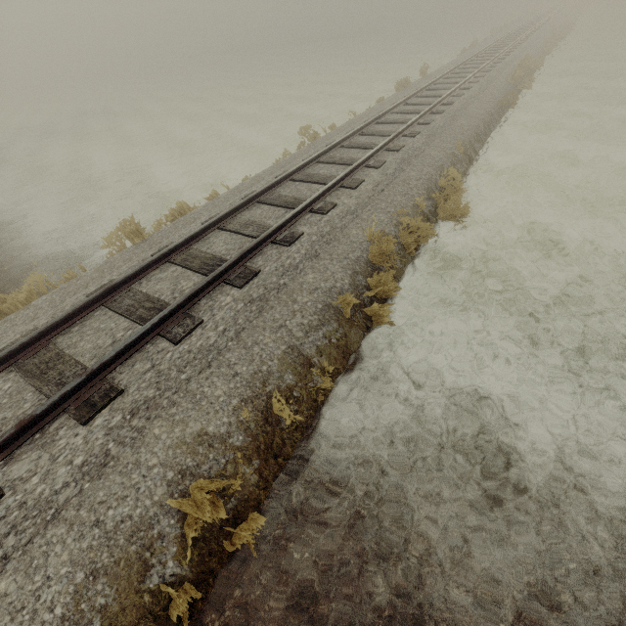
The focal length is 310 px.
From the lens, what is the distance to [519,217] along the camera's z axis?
316 inches

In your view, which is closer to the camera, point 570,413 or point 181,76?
point 570,413

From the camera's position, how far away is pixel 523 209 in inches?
328

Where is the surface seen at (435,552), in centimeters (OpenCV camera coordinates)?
(123, 239, 313)

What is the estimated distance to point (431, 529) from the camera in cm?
328

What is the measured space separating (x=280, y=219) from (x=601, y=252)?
6872mm

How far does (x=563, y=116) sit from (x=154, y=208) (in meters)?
17.7

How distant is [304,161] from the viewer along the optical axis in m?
8.92

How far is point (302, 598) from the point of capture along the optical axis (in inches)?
117

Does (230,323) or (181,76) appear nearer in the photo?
(230,323)

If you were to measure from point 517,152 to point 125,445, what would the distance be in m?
14.7

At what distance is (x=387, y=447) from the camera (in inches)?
156

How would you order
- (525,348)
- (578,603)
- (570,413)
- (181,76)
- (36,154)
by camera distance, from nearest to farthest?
(578,603) → (570,413) → (525,348) → (36,154) → (181,76)

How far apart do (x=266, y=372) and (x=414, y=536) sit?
247cm

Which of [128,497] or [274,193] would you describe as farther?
[274,193]

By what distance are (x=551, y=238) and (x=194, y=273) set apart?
25.8 ft

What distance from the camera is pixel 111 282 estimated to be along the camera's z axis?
5836 millimetres

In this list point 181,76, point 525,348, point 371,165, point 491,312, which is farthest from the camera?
point 181,76

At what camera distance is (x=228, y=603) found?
298cm

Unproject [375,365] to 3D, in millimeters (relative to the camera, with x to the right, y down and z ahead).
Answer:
(976, 822, 4918)
